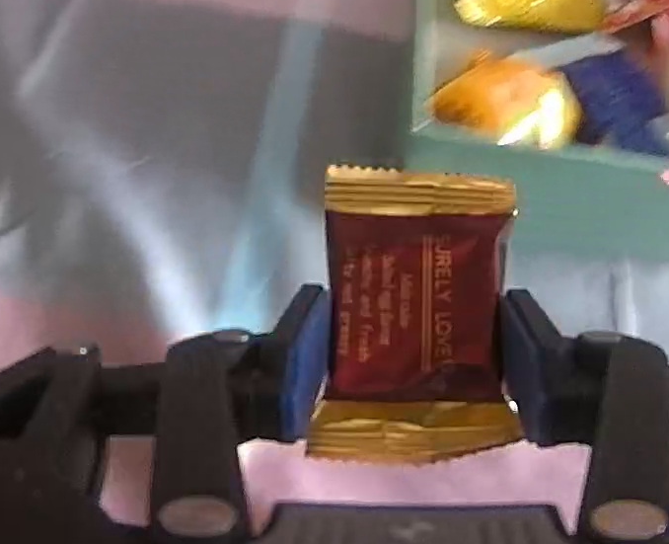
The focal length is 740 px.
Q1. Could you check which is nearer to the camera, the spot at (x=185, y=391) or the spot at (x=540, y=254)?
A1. The spot at (x=185, y=391).

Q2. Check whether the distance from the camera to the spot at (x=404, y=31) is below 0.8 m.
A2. Yes.

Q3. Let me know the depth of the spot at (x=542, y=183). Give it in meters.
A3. About 0.230 m.

